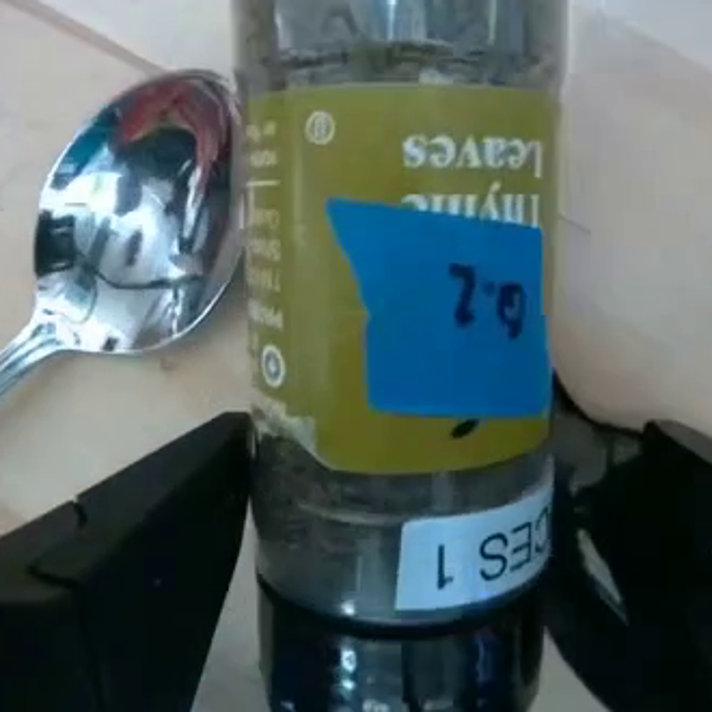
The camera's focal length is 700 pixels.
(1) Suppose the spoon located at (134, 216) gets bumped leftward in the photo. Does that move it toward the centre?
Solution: No.
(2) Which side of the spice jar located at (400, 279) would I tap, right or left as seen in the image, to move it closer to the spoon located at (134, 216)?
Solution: Right.
